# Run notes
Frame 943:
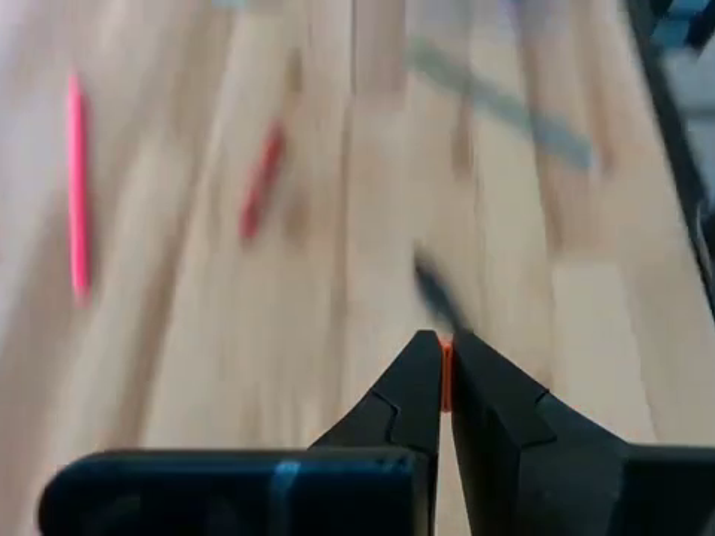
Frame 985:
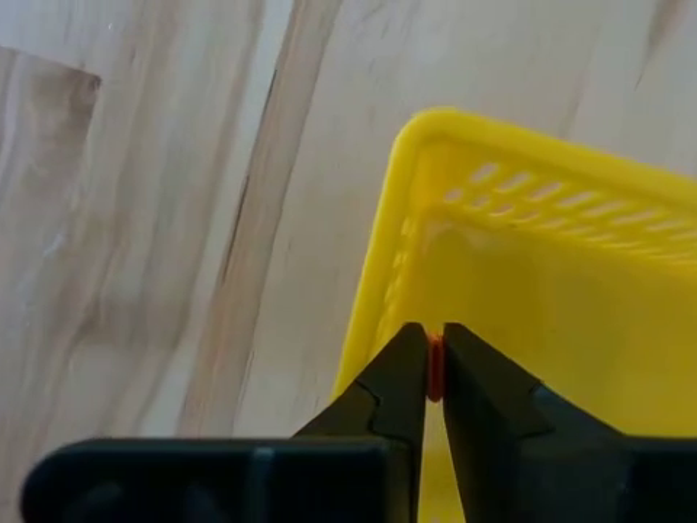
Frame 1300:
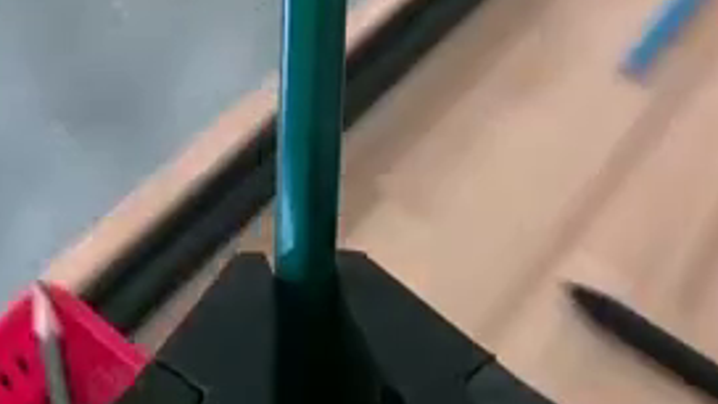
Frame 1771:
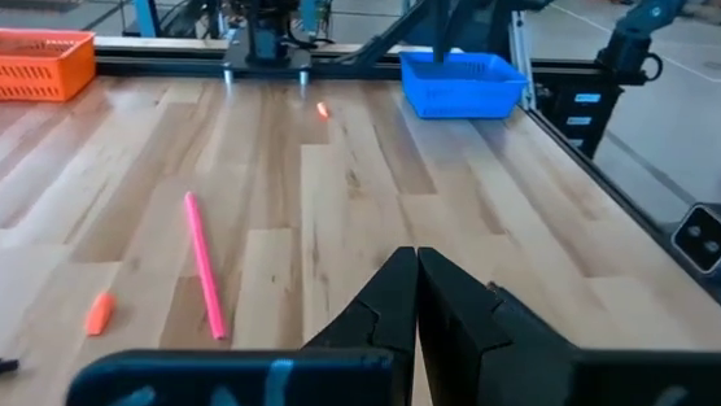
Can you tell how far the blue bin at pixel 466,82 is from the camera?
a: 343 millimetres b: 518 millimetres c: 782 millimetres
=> b
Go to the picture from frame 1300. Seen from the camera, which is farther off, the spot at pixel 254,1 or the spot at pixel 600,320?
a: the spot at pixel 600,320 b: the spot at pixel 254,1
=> b
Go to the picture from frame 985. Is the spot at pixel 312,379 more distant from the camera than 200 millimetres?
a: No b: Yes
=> a
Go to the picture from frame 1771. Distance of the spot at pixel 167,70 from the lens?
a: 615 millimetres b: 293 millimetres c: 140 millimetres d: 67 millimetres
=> a
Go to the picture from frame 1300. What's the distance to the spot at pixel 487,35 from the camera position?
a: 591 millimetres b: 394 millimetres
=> b
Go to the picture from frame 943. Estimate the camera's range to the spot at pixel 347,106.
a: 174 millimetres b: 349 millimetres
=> b
